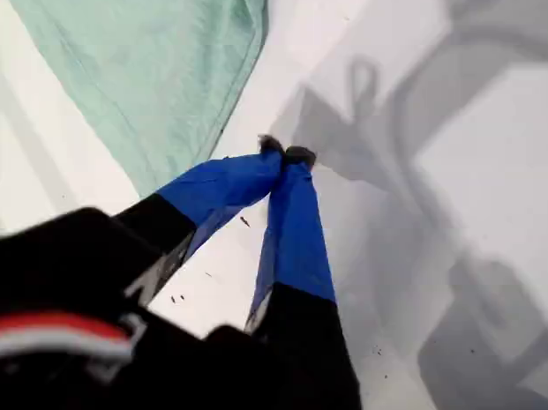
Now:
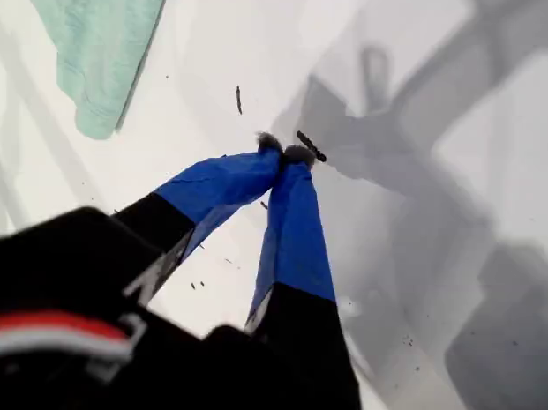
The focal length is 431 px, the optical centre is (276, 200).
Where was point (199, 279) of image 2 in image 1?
[181, 293]
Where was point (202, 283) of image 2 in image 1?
[182, 297]
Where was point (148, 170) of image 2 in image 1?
[131, 185]
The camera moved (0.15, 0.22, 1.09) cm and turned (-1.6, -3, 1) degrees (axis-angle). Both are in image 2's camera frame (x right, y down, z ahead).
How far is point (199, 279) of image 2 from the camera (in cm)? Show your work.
Match in image 1: (181, 293)
Lens distortion: small
Corrected for the turn = (181, 293) rotated by (1.6, 3, -1) degrees = (206, 281)
Parallax in x = 206 - 199 = 7 px, too small to triangulate
Depth by eye: about 24.3 cm
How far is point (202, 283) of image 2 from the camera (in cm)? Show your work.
Match in image 1: (182, 297)
Lens distortion: small
Corrected for the turn = (182, 297) rotated by (1.6, 3, -1) degrees = (207, 285)
Parallax in x = 207 - 202 = 5 px, too small to triangulate
Depth by eye: about 24.3 cm
